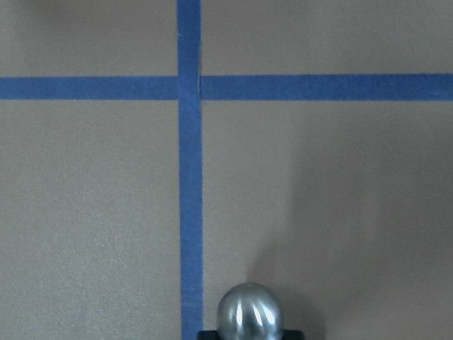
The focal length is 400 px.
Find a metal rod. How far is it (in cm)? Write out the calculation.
Location: (251, 318)
Endpoints: (217, 313), (281, 313)
Size in the image = 281 - 217 = 64 px
Actual size ≈ 2.4 cm
Distance from the camera = focal length · actual size / size in the image = 400 · 2.4 / 64 = 15.0 cm
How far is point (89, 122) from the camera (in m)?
0.174
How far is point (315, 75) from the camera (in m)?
0.154
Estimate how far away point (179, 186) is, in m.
0.169
